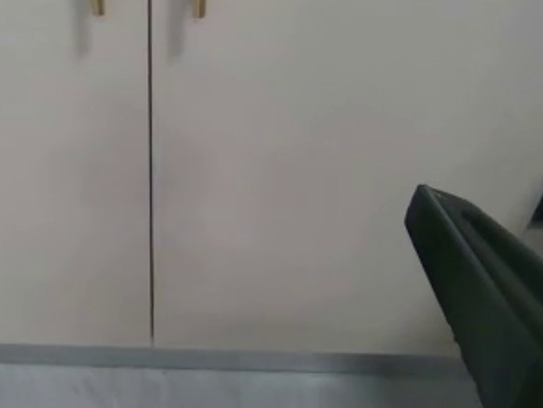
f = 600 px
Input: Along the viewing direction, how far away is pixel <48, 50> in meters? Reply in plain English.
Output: Depth: 0.510 metres.
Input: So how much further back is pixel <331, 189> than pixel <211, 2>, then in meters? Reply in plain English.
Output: The gap is 0.137 metres.
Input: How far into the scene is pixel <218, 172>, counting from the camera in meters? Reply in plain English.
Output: It's 0.616 metres away.
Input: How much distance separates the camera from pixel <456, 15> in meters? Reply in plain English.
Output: Its depth is about 0.556 metres.
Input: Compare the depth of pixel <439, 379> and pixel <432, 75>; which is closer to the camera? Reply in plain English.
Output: Pixel <432, 75>, it seems.
